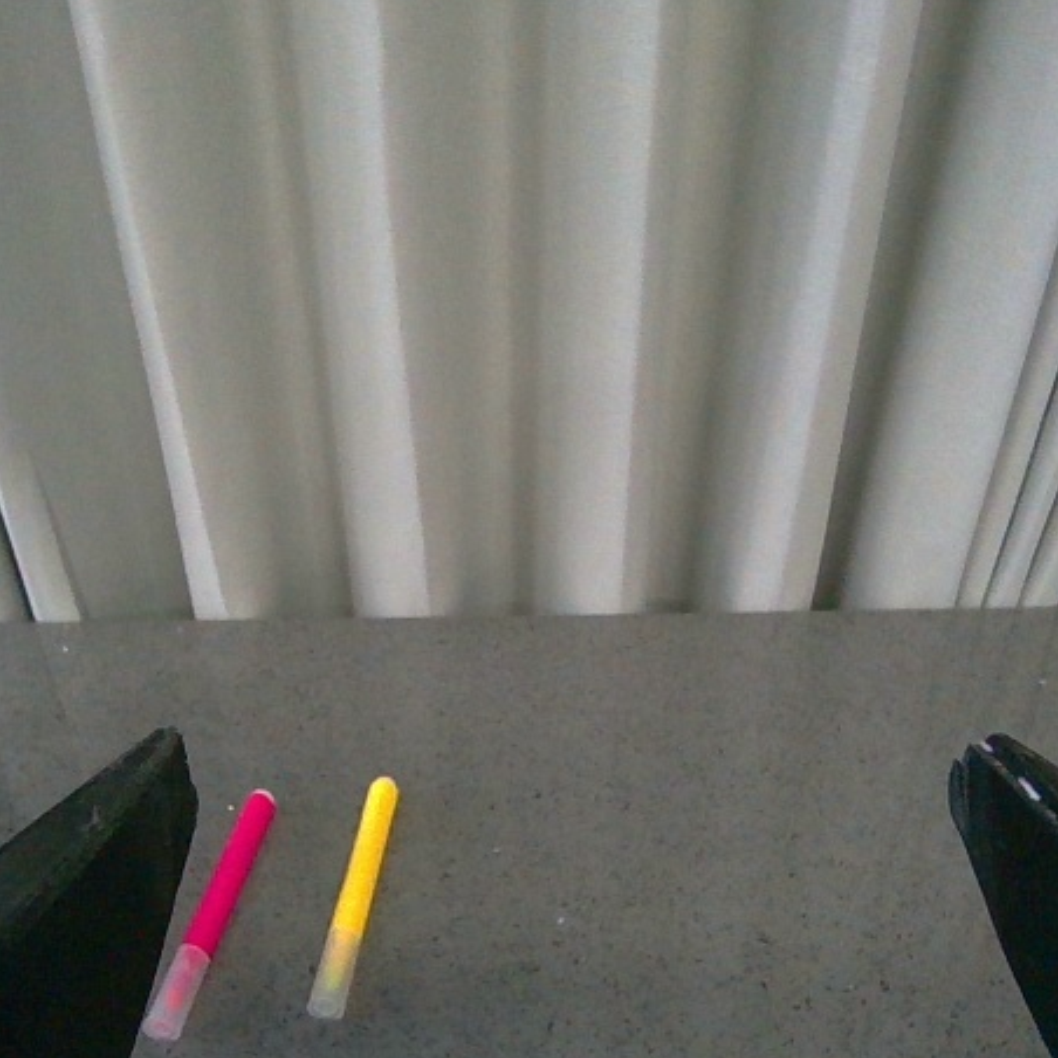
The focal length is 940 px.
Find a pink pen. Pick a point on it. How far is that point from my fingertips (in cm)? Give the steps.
Where the fingertips would meet: at (556, 761), depth ≈ 10.0 cm
Pink pen: at (216, 900), depth ≈ 42.6 cm
Ahead = object depth - fingertip depth = 42.6 - 10.0 = 32.6 cm
Right of the fingertips ≈ -13.0 cm
Down from the fingertips ≈ 13.7 cm
Total distance = √(ahead² + right² + down²) = √(32.6² + (-13.0)² + 13.7²) = 37.7 cm
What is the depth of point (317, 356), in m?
0.625
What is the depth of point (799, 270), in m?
0.541
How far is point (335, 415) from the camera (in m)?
0.620
